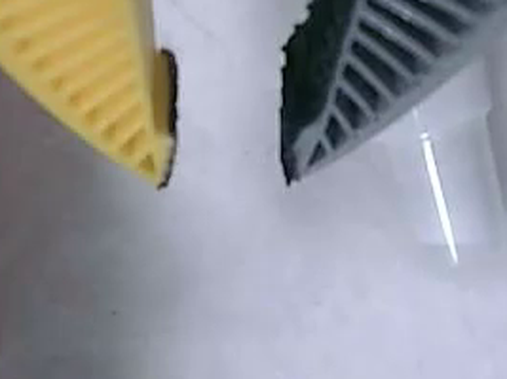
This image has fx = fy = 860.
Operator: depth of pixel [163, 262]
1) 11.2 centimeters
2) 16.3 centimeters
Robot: 2)
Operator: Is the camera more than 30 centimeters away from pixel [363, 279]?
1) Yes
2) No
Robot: 2)
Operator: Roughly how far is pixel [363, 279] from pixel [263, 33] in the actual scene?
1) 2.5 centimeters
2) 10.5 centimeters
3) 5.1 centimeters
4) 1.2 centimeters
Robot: 3)
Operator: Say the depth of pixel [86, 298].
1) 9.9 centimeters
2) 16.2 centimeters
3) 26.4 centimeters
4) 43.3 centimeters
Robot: 2)
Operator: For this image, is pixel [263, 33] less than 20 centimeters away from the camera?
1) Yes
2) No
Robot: 1)
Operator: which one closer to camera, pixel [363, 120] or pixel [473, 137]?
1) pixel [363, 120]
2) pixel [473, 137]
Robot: 1)
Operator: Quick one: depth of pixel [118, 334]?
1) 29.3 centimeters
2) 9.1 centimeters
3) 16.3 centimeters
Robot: 3)
